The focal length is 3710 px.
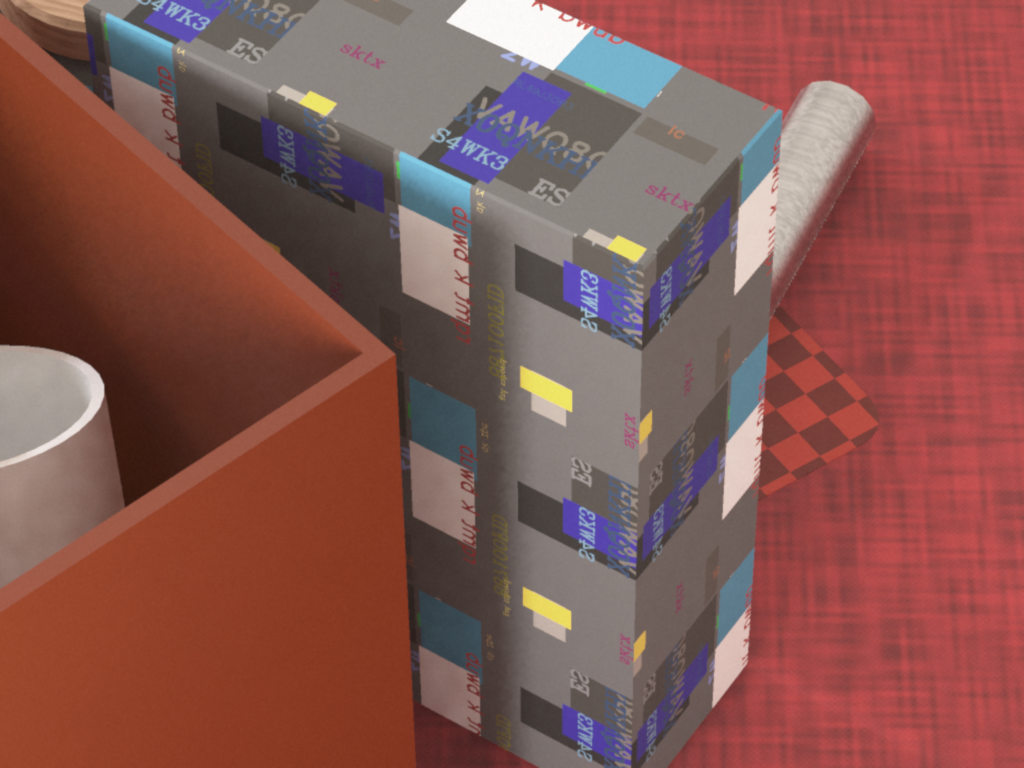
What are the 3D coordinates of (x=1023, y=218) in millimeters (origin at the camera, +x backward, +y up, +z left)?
(-1161, 52, -160)

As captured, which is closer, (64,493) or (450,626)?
(64,493)

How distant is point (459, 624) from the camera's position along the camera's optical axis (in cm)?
99.8

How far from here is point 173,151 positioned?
92.7cm

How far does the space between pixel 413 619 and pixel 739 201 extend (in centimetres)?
18.5

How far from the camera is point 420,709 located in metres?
1.04

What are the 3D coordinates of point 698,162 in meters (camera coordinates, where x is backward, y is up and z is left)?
(-0.870, 0.052, -0.044)

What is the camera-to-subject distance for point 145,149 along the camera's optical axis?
0.88m

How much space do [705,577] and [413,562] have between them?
78mm

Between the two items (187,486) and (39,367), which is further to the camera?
(39,367)

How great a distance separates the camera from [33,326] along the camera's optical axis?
986 millimetres

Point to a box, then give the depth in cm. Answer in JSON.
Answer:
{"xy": [513, 324], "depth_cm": 89.2}

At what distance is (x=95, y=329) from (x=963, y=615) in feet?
0.89

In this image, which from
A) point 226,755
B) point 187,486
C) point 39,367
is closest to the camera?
point 187,486

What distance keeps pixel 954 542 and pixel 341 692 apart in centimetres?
24.4

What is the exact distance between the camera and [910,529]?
1080mm

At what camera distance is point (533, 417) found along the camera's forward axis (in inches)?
35.96

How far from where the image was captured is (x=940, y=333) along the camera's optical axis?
1130 millimetres
